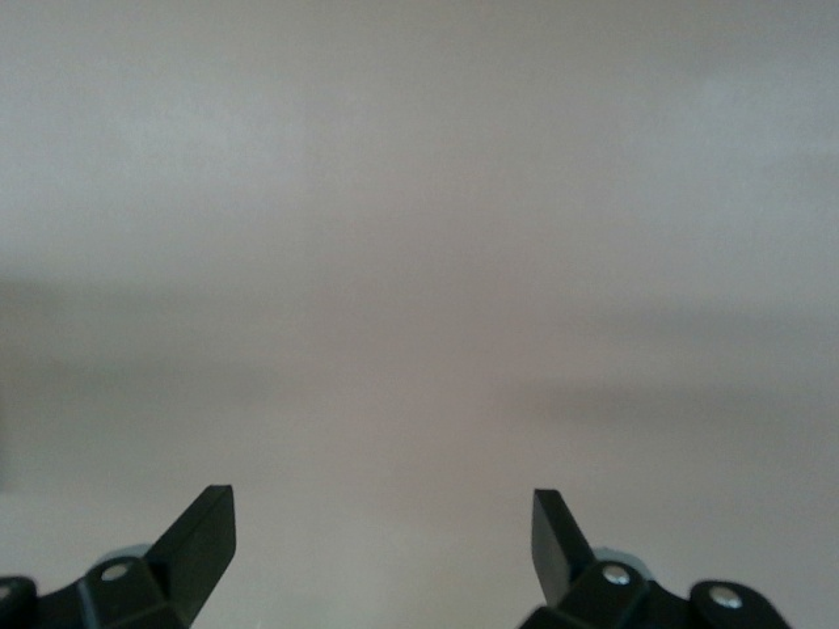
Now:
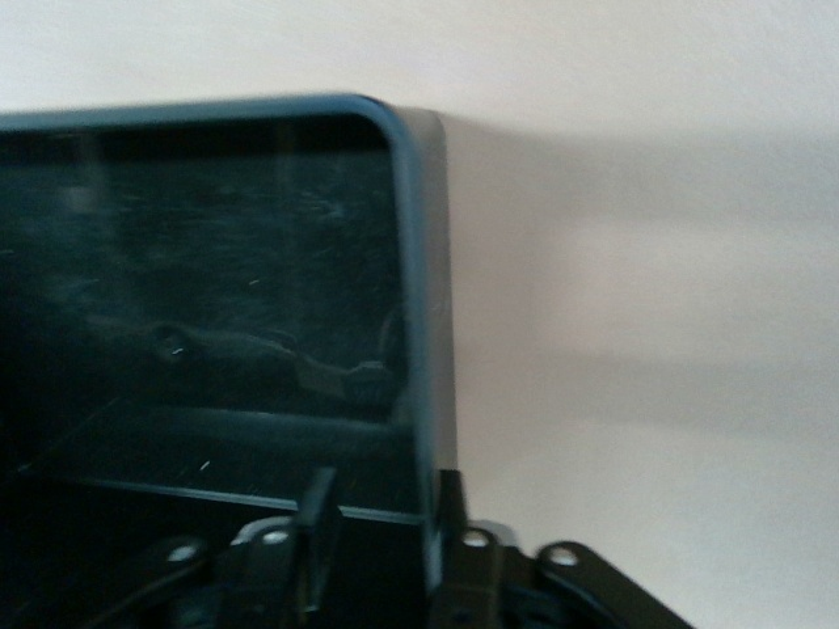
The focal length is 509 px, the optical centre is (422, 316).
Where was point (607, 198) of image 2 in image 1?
[532, 269]
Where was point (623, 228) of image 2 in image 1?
[539, 281]
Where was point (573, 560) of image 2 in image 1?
on the gripper
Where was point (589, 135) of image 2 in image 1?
[523, 244]
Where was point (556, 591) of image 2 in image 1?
on the gripper
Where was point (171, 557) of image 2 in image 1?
on the gripper
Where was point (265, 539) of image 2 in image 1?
on the gripper
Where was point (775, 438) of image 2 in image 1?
[617, 378]
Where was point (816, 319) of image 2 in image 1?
[621, 318]
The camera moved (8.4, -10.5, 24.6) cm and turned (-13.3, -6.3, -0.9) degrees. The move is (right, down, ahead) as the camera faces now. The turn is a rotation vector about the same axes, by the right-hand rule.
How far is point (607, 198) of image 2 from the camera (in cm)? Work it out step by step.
Match in image 1: (532, 269)
Lens distortion: small
With the camera's turn undone = (532, 269) rotated by (13.3, 6.3, 0.9) degrees = (602, 144)
Shift in y = 144 − 198 = -54 px
Pixels from centre = 144 − 316 = -172 px
Depth = (focal length × move down − pixels from centre × move ahead) ÷ shift = (509 × (-10.5) − (-172) × 24.6) ÷ (-54) = (-5344.5 − (-4231.2)) ÷ (-54) = -1113.3 ÷ (-54) = 20.6 cm
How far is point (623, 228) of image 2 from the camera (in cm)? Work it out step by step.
Match in image 1: (539, 281)
Lens distortion: small
With the camera's turn undone = (539, 281) rotated by (13.3, 6.3, 0.9) degrees = (608, 157)
Shift in y = 157 − 228 = -71 px
Pixels from centre = 157 − 316 = -159 px
Depth = (focal length × move down − pixels from centre × move ahead) ÷ shift = (509 × (-10.5) − (-159) × 24.6) ÷ (-71) = (-5344.5 − (-3911.4)) ÷ (-71) = -1433.1 ÷ (-71) = 20.2 cm
